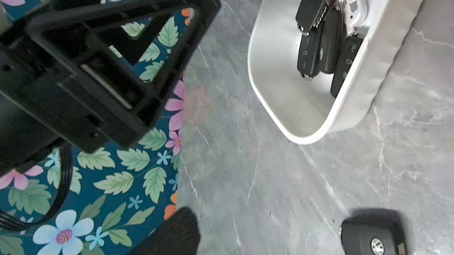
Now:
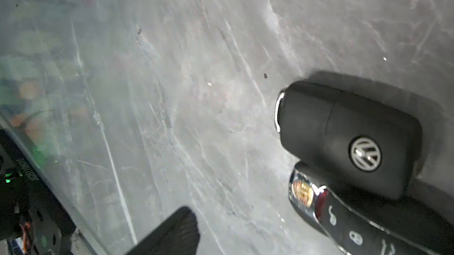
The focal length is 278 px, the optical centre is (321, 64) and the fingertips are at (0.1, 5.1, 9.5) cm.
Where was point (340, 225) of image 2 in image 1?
out of view
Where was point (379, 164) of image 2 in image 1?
[384, 250]
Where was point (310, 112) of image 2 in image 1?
[352, 233]
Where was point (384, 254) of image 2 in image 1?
out of view
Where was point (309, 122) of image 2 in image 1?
[353, 239]
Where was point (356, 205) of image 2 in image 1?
out of view
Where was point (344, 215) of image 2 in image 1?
out of view
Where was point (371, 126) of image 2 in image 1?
[375, 231]
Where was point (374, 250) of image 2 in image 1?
out of view
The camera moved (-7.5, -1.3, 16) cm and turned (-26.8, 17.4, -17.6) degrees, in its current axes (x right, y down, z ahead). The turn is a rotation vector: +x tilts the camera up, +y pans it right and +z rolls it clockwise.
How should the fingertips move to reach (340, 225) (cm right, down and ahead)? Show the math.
Match in image 1: out of view, so can't triangulate
Depth ~ 11.1 cm
Right of the camera ~ 0.7 cm
Down from the camera ~ 6.0 cm
From the fingertips = (right, down, depth) - fingertips = (0.7, 6.0, 11.1) - (0.1, 5.1, 9.5) = (0.6, 0.9, 1.6) cm
Is that point where the fingertips would close? maybe
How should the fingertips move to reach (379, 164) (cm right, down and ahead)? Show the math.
Match in image 1: (384, 250)
Lens distortion: small
With the camera's turn undone = (384, 250) rotated by (26.8, -17.4, 17.6) degrees = (264, 96)
Disparity in x = 264 - 379 = -115 px
Pixels from centre = 264 - 321 = -57 px
Depth = (focal length * move right - pixels from centre * move ahead) / disparity = (278 * (-7.5) - (-57) * 16) / (-115) = (-2085 - (-912)) / (-115) = -1173 / (-115) = 10.2 cm
Right of the camera ~ 2.1 cm
Down from the camera ~ 3.4 cm
From the fingertips = (right, down, depth) - fingertips = (2.1, 3.4, 10.2) - (0.1, 5.1, 9.5) = (2.0, -1.7, 0.7) cm
Is that point where the fingertips would close? maybe
